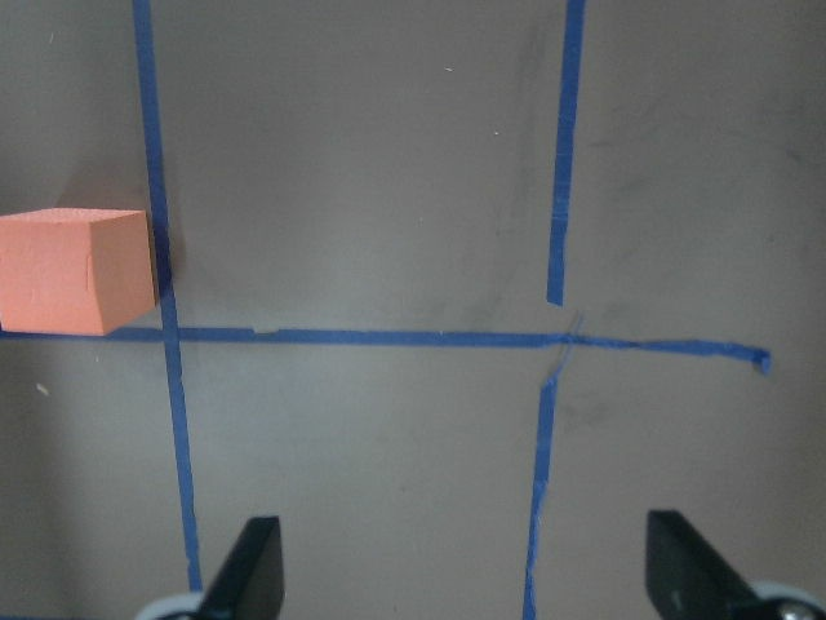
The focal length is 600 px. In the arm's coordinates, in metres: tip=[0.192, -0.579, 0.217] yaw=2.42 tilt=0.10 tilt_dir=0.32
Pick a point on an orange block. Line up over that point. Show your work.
Orange block: pixel (75, 265)
Spot straight below the gripper: (454, 338)
Gap right in the picture ≈ -0.200 m
Gap up in the picture ≈ 0.057 m
Picture right, in the arm's axes = (cos(yaw), sin(yaw)) = (cos(2.42), sin(2.42)) = (-0.751, 0.661)
Picture up, in the arm's axes = (-sin(yaw), cos(yaw)) = (-0.661, -0.751)
Move = gap right * picture right + gap up * picture up = -0.200 * (-0.751, 0.661) + 0.057 * (-0.661, -0.751) = (0.113, -0.175) m
New position = tip + move = (0.192, -0.579) + (0.113, -0.175) = (0.305, -0.754) m
Length of the move = sqrt(0.113^2 + (-0.175)^2) = 0.208 m
Lined up already (within 0.02 m)? 0.208 >= 0.02, so no
